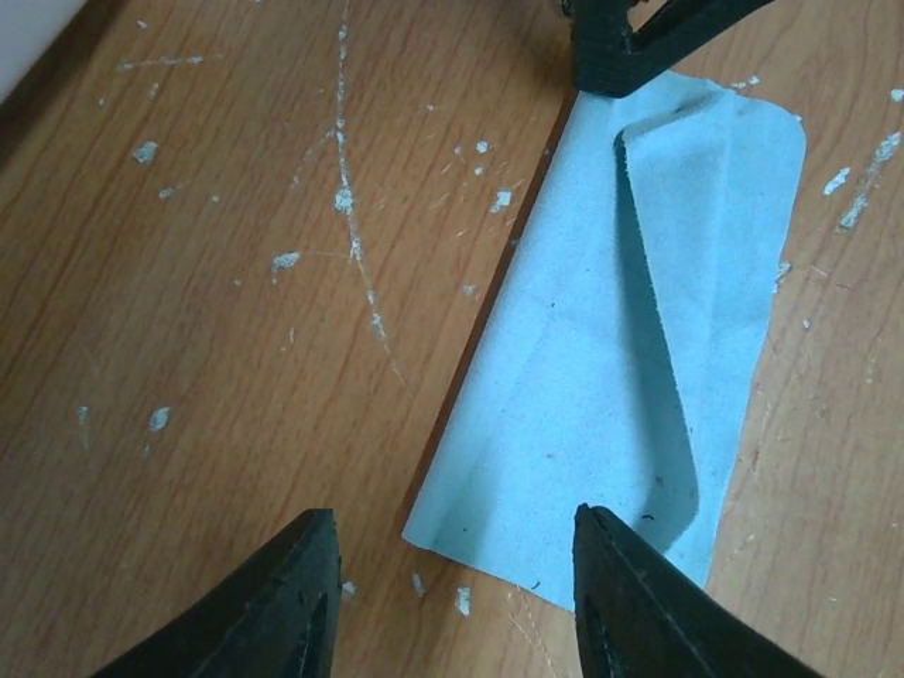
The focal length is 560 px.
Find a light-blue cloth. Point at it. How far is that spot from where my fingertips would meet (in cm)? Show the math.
Where the fingertips would meet: pixel (455, 543), depth ~ 9.5 cm
Light-blue cloth: pixel (603, 394), depth ~ 13.6 cm
Forward = object depth - fingertip depth = 13.6 - 9.5 = 4.1 cm
Right of the fingertips ~ 3.7 cm
Down from the fingertips ~ -2.2 cm
Total distance = sqrt(forward**2 + right**2 + down**2) = sqrt(4.1**2 + 3.7**2 + (-2.2)**2) = 5.9 cm
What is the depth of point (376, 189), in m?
0.141
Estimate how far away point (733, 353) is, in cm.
13.8
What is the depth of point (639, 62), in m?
0.126
